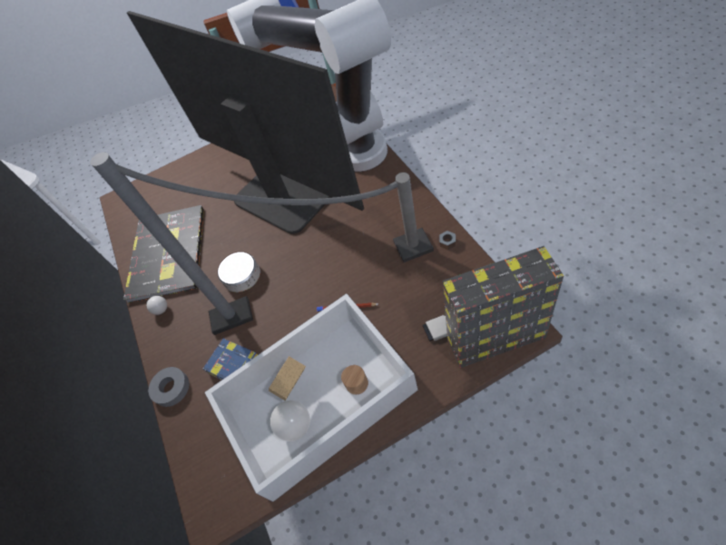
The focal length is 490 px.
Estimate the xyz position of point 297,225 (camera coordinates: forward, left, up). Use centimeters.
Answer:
(110.0, 14.9, 10.6)

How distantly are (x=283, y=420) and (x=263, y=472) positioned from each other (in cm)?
10.5

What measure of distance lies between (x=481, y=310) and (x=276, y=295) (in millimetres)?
470

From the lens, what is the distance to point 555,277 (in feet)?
2.27

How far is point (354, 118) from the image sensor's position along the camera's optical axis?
105.2 cm

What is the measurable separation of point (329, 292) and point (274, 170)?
11.93 inches

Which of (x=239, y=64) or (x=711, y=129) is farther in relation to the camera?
(x=711, y=129)

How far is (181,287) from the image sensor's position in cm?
105.5

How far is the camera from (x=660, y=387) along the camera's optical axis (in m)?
1.59

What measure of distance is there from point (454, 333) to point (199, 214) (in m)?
0.70

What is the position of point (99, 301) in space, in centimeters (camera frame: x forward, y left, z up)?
(124.8, 67.7, -7.3)

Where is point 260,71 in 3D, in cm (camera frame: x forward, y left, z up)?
(82.6, 17.4, 34.2)

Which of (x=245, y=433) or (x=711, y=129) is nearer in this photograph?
(x=245, y=433)

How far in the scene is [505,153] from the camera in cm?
229.0

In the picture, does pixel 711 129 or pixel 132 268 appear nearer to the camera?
pixel 132 268

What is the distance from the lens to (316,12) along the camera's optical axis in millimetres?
882

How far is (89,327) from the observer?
3.659 ft

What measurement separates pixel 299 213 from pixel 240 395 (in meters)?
0.44

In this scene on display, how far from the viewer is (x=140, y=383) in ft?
4.00

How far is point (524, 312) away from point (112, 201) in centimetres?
108.1

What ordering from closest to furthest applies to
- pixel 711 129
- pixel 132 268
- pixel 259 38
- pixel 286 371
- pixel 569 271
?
pixel 286 371 → pixel 259 38 → pixel 132 268 → pixel 569 271 → pixel 711 129

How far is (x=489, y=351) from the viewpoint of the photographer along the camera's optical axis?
833 mm

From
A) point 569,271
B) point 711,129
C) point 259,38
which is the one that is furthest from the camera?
point 711,129
